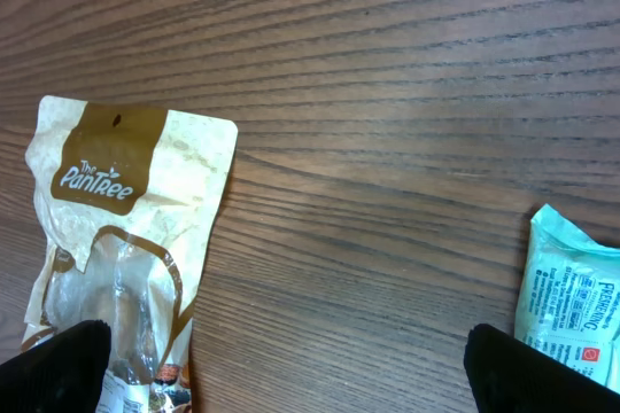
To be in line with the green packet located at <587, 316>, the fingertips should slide 11 centimeters to the right.
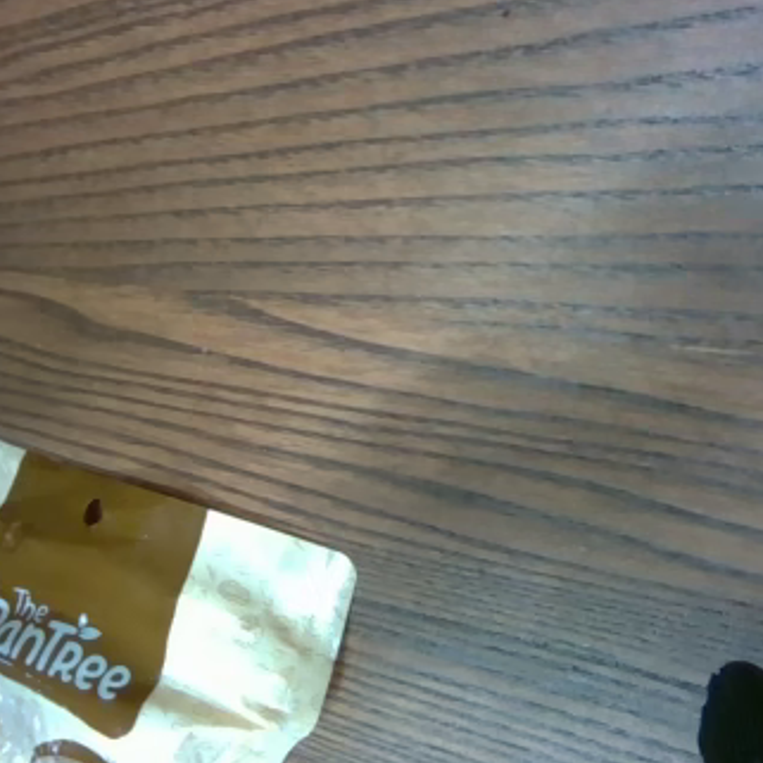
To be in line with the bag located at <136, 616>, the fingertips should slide 6 centimeters to the left.
